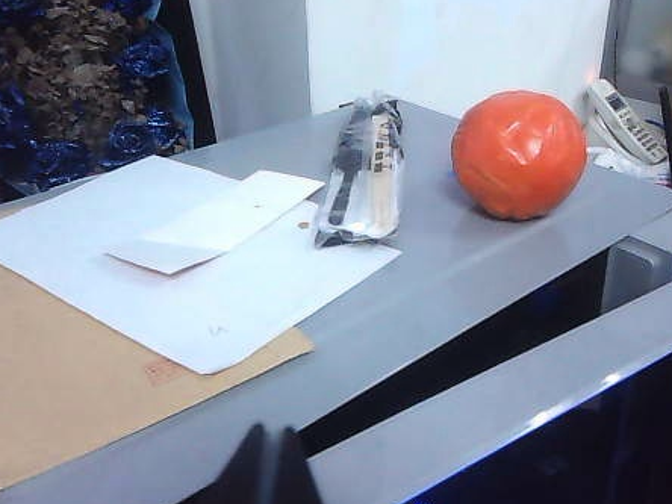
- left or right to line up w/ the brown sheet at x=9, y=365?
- Left, no doubt.
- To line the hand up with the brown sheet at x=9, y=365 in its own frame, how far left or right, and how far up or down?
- Shift 13.4 centimeters to the left and 14.1 centimeters down.
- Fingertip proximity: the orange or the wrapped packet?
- the orange
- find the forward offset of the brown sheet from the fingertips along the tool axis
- The brown sheet: 15.1 centimeters.
